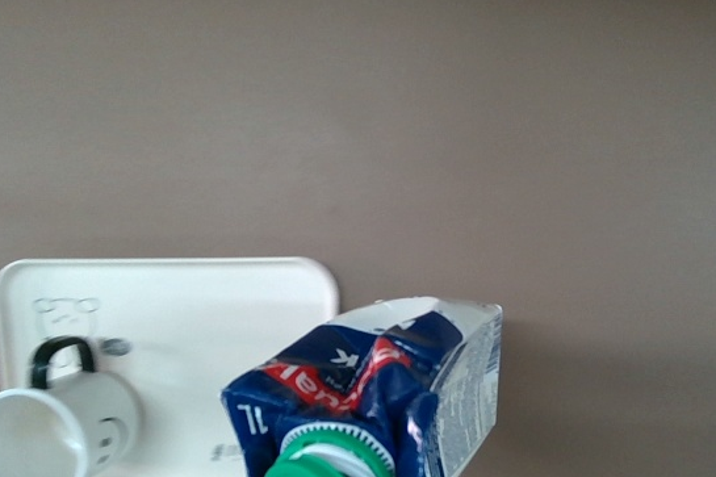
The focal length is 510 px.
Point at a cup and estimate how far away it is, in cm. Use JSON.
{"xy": [40, 440], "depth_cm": 42.7}
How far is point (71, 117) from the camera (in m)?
0.434
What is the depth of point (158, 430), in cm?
45.9
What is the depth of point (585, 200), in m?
0.405
